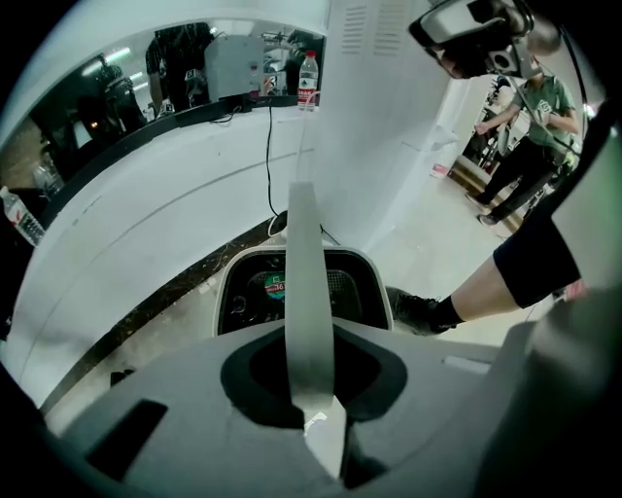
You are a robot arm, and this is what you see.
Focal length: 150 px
the surface at (282, 201) camera distance = 47.7 centimetres
relative depth the surface at (277, 234) wrt the surface at (341, 147) = 23.3 centimetres
dist the surface at (383, 195) to the surface at (227, 174) = 36.3 centimetres
estimated depth of the surface at (329, 170) = 39.8 centimetres
